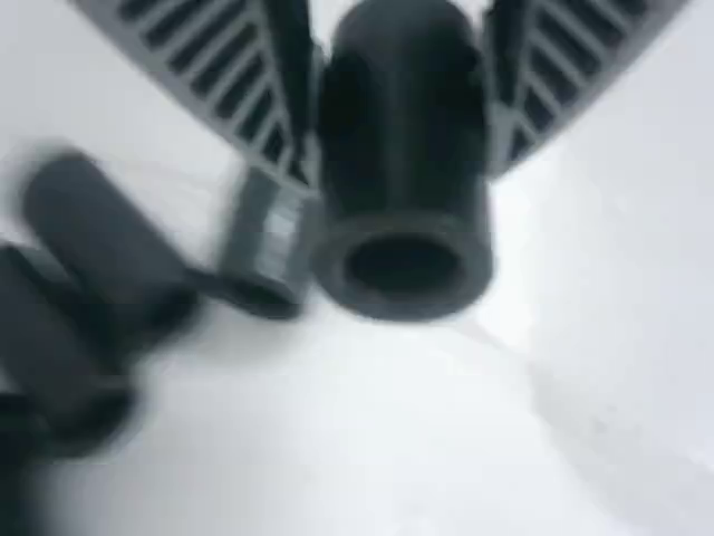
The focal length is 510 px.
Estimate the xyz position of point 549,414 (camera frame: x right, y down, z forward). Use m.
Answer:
(0.081, 0.063, 0.208)

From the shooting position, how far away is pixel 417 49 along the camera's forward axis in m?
0.106

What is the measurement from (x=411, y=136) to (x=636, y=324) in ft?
0.464

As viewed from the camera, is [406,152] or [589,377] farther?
[589,377]

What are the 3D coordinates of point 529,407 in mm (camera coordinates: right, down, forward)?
(73, 60, 208)

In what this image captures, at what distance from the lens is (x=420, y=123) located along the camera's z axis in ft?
0.325

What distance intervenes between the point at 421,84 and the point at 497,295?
0.349 feet

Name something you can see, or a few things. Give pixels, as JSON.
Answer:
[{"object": "dark sleeve", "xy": [402, 225]}]

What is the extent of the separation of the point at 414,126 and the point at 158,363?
6.21 inches

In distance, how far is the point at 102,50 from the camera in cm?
16.0

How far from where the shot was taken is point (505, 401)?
0.680ft

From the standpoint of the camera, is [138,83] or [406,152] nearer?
[406,152]

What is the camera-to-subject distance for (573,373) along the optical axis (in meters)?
0.200

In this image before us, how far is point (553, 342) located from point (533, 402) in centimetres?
2.9

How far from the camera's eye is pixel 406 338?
0.648ft

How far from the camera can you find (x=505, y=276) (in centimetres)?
18.5

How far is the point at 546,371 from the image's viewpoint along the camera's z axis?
0.200m

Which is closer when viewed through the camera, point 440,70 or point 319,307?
point 440,70
